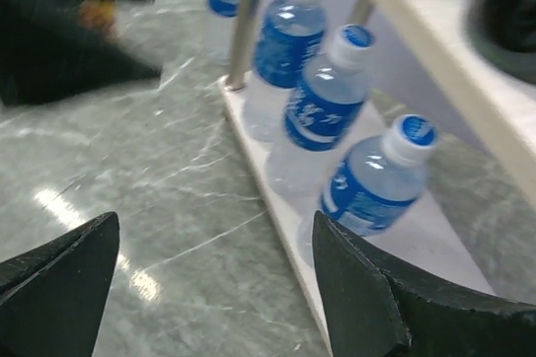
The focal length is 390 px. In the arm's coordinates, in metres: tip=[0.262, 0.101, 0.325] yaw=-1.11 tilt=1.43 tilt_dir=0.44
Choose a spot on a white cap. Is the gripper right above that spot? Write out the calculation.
White cap: at (410, 141)
Going straight down, the gripper lands at: (195, 343)
Offset right in the picture ≈ 0.126 m
Offset up in the picture ≈ 0.084 m
Picture right, in the arm's axes = (cos(yaw), sin(yaw)) = (cos(-1.11), sin(-1.11)) = (0.445, -0.896)
Picture up, in the arm's axes = (-sin(yaw), cos(yaw)) = (0.896, 0.445)
Move = offset right × picture right + offset up × picture up = 0.126 × (0.445, -0.896) + 0.084 × (0.896, 0.445) = (0.131, -0.076) m
Goal = tip + move = (0.262, 0.101) + (0.131, -0.076) = (0.393, 0.025) m
Length of the move = √(0.131² + (-0.076)²) = 0.151 m
Lined up (within 0.02 m)? 0.151 ≥ 0.02, so no
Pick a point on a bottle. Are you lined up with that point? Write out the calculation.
Bottle: at (293, 30)
Going straight down, the gripper lands at: (195, 343)
Offset right in the picture ≈ 0.074 m
Offset up in the picture ≈ 0.235 m
Picture right, in the arm's axes = (cos(yaw), sin(yaw)) = (cos(-1.11), sin(-1.11)) = (0.445, -0.896)
Picture up, in the arm's axes = (-sin(yaw), cos(yaw)) = (0.896, 0.445)
Move = offset right × picture right + offset up × picture up = 0.074 × (0.445, -0.896) + 0.235 × (0.896, 0.445) = (0.243, 0.038) m
Goal = tip + move = (0.262, 0.101) + (0.243, 0.038) = (0.505, 0.139) m
Length of the move = √(0.243² + 0.038²) = 0.246 m
Lined up (within 0.02 m)? 0.246 ≥ 0.02, so no
